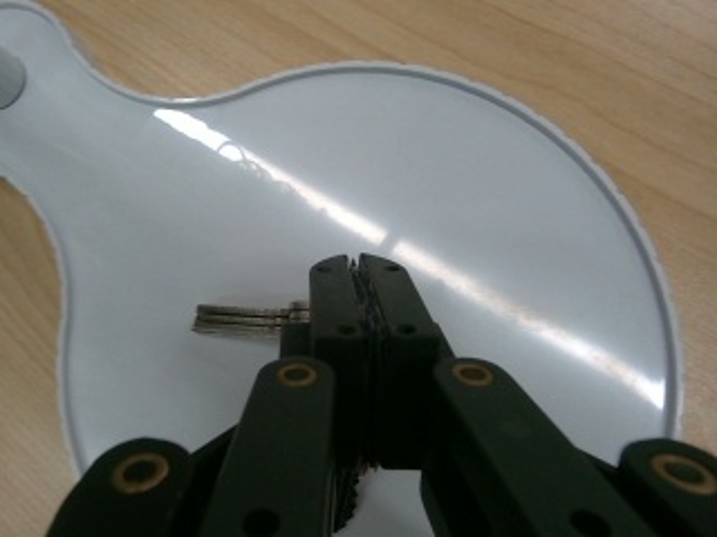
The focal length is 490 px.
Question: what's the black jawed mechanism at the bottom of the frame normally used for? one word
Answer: Gripping

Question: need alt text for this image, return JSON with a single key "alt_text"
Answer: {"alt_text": "Black gripper jaws over a shiny white surface with a raised rim, on a wood-grain table, with a small metallic object beside the jaws"}

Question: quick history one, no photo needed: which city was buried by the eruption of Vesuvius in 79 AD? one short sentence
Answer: Pompeii was buried by the eruption of Vesuvius in 79 AD.

Question: How far does the point @ column 247, row 321 lie from the point of view of this shot? Round it.
Answer: Approximately 14 centimetres.

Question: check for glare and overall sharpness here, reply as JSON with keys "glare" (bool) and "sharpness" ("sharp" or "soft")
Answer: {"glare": true, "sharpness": "soft"}

Question: How distant is the point @ column 247, row 321 from point column 632, row 426? Round it.
Answer: Approximately 10 centimetres.

